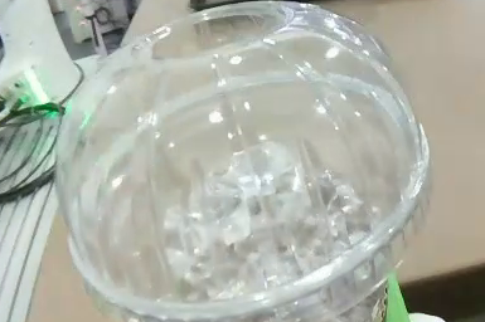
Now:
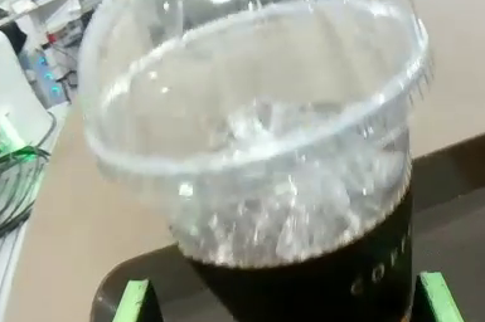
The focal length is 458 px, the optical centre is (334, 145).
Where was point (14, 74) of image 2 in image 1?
[45, 23]
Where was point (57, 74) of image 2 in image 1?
[87, 11]
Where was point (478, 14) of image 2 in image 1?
out of view
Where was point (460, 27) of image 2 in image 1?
out of view
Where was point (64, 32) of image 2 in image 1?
out of view
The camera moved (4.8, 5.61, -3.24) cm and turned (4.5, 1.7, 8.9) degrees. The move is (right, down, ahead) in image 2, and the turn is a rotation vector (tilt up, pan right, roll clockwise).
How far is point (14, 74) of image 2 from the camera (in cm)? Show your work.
Same point in image 1: (45, 23)
Lens distortion: too large to triangulate
Depth ≈ 72.2 cm
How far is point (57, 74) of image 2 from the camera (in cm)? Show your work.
Same point in image 1: (87, 11)
Lens distortion: too large to triangulate
Depth ≈ 240.3 cm
